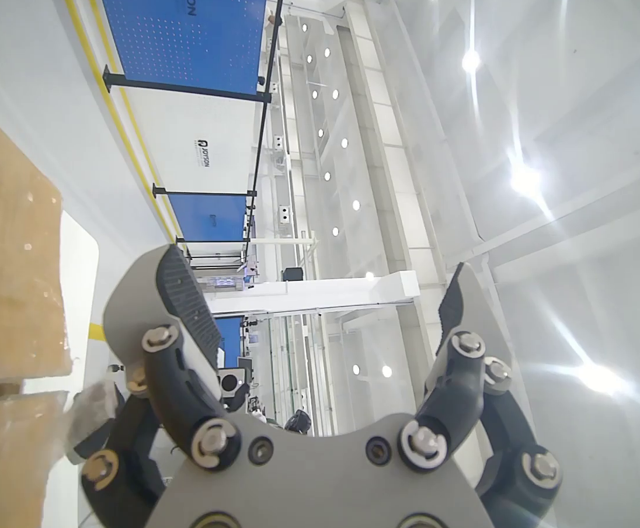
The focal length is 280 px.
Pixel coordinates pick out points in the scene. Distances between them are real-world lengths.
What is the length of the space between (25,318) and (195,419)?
0.161 metres

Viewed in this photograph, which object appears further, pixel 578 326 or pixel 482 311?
pixel 578 326

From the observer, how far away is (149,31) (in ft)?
5.114

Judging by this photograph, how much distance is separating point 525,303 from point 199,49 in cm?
481.2

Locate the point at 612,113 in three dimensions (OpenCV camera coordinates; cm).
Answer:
(315.9, -162.7, 265.4)

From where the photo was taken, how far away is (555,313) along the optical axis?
3.596 meters

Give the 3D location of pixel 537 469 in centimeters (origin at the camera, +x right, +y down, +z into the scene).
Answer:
(5.2, 5.0, 6.4)

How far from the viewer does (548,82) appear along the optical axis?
10.400 ft

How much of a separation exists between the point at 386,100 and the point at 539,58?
9.700 ft

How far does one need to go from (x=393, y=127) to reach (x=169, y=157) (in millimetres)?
4597

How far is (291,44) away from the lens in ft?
23.733

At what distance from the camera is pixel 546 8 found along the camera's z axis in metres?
2.961

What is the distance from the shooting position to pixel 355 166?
6.042 m

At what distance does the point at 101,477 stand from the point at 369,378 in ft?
20.838

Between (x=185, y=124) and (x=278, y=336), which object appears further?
(x=278, y=336)

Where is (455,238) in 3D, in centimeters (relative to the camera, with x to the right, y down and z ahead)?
(239.7, -45.0, 490.0)

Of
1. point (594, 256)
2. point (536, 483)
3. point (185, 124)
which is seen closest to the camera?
point (536, 483)

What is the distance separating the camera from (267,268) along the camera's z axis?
643.2cm

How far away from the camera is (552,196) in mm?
3409

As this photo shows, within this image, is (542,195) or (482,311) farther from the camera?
(542,195)

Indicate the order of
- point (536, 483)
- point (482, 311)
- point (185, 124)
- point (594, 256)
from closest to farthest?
point (536, 483) < point (482, 311) < point (185, 124) < point (594, 256)

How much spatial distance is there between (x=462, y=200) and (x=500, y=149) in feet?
3.067

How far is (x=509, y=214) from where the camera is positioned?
13.049 feet
